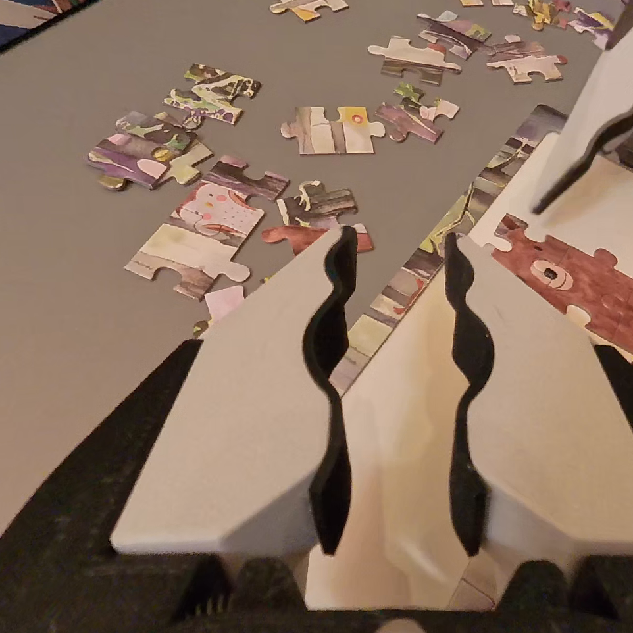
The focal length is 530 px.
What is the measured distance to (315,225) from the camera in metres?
0.219

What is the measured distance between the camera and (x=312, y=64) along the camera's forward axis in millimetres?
270

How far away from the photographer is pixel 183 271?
20.9 cm

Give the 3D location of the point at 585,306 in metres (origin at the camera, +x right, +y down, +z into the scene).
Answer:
(0.111, -0.005, 0.199)

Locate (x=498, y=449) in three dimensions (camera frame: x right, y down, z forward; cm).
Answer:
(2.7, 1.9, 7.3)

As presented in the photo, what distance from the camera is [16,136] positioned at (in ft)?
0.791

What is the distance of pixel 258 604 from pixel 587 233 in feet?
0.699

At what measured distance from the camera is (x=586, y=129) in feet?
0.575

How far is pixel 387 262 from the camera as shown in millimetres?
211

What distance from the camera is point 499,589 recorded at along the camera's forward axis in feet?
0.505

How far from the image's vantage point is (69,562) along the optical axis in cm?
6.9

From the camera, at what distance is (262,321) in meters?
0.104

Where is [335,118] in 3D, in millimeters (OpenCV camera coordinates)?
(12, -96, 251)
